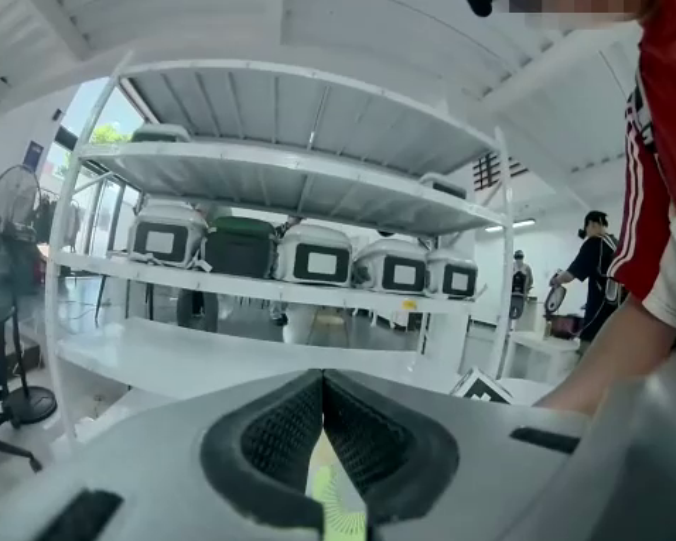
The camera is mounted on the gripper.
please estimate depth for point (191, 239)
70.8 centimeters
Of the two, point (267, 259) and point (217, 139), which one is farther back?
Point (217, 139)
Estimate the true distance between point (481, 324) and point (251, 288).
486.3 centimeters
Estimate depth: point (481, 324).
402.4 centimeters
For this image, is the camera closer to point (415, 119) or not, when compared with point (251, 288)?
No
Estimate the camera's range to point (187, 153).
53.3 centimeters
